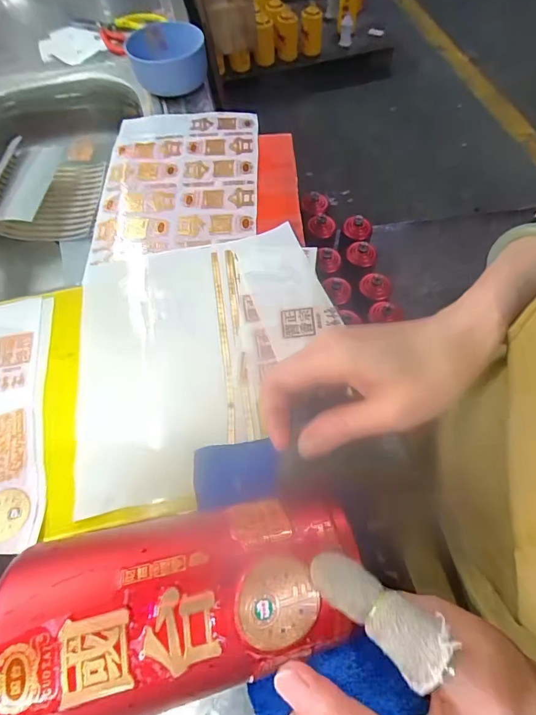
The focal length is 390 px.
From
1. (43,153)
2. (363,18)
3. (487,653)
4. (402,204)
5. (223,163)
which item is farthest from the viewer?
(363,18)

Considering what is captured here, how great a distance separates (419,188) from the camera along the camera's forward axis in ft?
5.32

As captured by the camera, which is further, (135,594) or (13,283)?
(13,283)

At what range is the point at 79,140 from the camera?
657 millimetres

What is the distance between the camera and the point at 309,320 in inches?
14.73

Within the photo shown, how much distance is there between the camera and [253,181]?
480 mm

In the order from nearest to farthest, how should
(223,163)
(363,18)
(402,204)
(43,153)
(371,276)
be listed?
(223,163) → (43,153) → (371,276) → (402,204) → (363,18)

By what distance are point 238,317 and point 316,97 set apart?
8.301 feet

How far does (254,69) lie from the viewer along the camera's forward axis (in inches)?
74.37

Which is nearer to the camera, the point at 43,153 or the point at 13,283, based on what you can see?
the point at 13,283

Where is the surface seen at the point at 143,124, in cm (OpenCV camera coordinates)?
(-17.8, -33.8, 57.0)

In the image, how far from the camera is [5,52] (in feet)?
2.42

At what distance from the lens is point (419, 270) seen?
1.20 meters

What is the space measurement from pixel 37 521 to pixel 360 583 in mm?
269

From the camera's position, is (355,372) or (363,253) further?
(363,253)

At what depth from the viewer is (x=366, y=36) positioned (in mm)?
2167

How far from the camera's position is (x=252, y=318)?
38.2 cm

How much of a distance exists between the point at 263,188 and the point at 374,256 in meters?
0.59

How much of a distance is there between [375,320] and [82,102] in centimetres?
69.6

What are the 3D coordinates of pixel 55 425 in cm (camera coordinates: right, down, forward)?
(-18.6, 5.9, 36.3)

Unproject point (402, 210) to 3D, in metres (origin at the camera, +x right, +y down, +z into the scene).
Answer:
(0.594, -0.647, 1.651)

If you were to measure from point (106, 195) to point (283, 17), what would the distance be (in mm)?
1914

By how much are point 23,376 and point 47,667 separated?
10.99 inches
